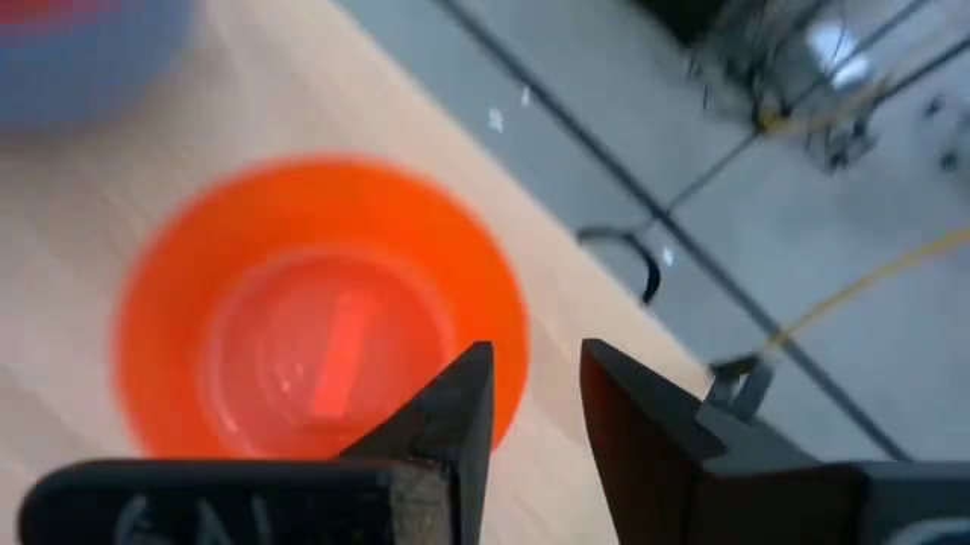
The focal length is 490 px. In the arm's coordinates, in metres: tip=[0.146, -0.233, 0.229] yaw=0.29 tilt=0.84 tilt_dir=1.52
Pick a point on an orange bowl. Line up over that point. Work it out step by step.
Orange bowl: pixel (322, 282)
Where the gripper would land: (426, 416)
Offset right in the picture ≈ -0.046 m
Offset up in the picture ≈ 0.049 m
Picture right, in the arm's axes = (cos(yaw), sin(yaw)) = (cos(0.29), sin(0.29)) = (0.958, 0.286)
Picture up, in the arm's axes = (-sin(yaw), cos(yaw)) = (-0.286, 0.958)
Move = offset right · picture right + offset up · picture up = -0.046 · (0.958, 0.286) + 0.049 · (-0.286, 0.958) = (-0.058, 0.034) m
New position = tip + move = (0.146, -0.233) + (-0.058, 0.034) = (0.088, -0.199) m
Length of the move = √((-0.058)² + 0.034²) = 0.067 m
Lined up already (within 0.02 m)? 0.067 ≥ 0.02, so no
